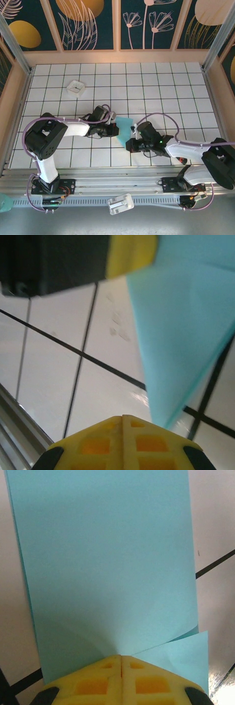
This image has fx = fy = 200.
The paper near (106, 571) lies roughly four centimetres from the fingertips.
